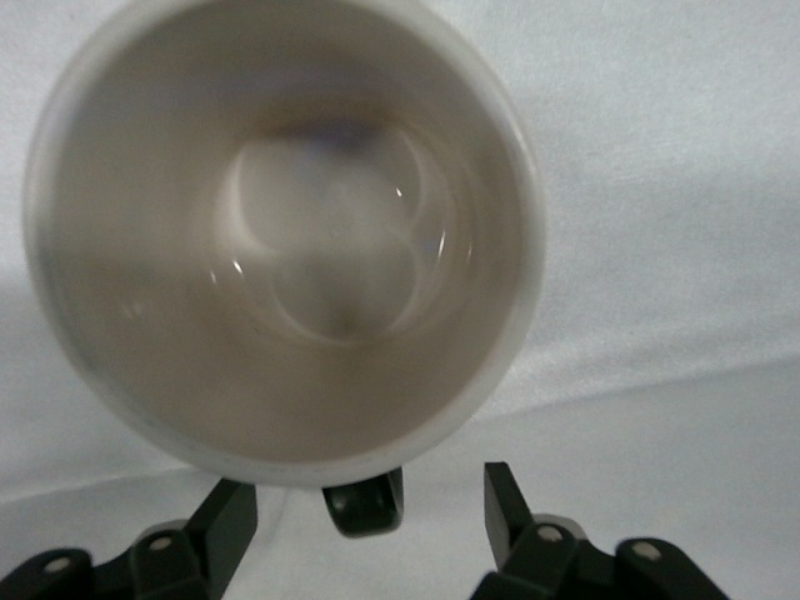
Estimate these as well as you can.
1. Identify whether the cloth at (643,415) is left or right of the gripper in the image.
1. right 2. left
1
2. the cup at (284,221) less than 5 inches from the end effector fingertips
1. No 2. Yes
2
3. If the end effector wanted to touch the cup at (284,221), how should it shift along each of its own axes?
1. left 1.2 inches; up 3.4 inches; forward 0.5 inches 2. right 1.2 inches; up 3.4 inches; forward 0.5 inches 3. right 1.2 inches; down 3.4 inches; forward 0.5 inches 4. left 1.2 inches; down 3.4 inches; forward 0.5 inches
1
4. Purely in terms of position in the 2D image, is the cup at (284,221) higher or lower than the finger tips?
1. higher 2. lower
1
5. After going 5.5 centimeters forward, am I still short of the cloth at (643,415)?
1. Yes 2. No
2
